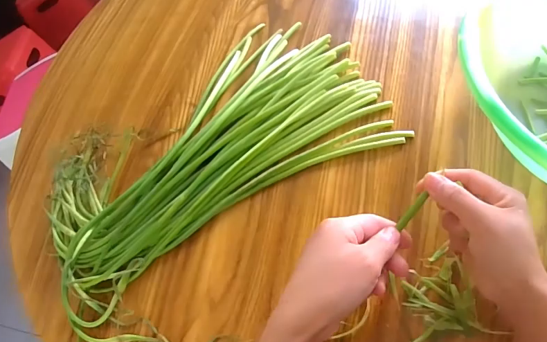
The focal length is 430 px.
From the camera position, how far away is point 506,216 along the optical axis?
0.900 ft

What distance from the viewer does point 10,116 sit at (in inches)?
43.36

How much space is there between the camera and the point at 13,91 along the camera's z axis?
3.782 ft

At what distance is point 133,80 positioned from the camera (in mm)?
593

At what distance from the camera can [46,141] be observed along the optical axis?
1.944ft

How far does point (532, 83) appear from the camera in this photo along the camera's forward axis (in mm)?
427
